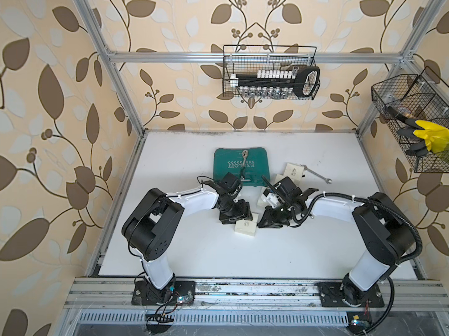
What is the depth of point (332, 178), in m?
1.037
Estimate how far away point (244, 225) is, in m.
0.866
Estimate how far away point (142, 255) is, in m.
0.484
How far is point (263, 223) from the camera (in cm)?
88.1
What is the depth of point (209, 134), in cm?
121.8
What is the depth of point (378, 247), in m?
0.479
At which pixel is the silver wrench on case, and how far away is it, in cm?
(244, 153), 104.8 cm
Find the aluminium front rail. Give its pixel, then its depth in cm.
(83, 295), 75.9 cm
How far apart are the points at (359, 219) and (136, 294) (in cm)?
70.9
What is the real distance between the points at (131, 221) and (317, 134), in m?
1.018
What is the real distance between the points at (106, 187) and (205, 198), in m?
0.582
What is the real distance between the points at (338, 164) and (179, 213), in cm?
86.3
